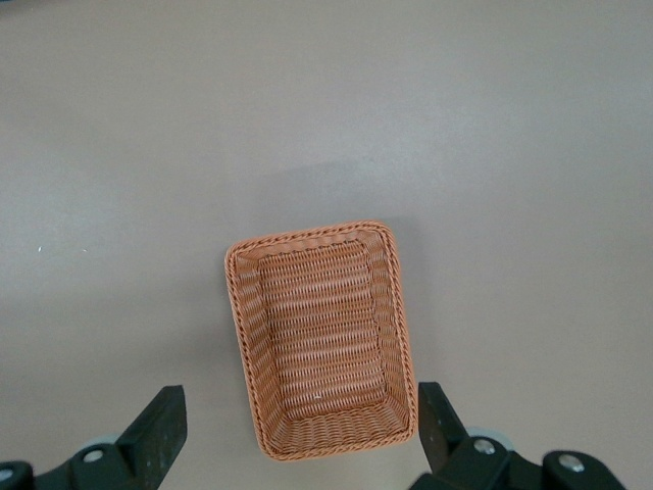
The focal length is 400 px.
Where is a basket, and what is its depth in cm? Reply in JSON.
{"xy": [316, 293], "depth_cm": 62.0}
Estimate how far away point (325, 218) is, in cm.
61.2
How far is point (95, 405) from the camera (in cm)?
64.2
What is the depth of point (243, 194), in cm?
60.8
